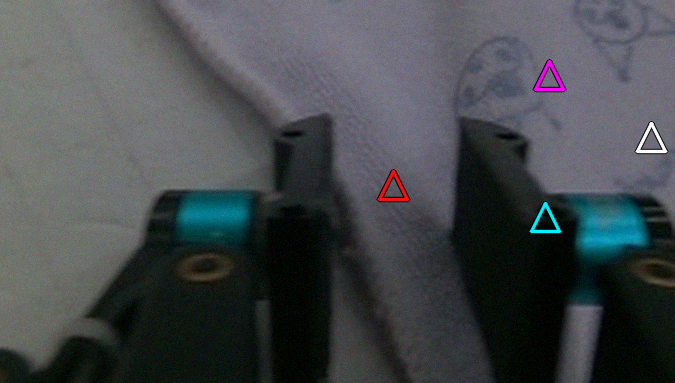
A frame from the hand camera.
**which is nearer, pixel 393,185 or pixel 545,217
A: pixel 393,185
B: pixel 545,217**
B

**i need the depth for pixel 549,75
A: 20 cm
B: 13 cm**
B

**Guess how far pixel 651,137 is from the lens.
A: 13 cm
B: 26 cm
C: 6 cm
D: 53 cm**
A

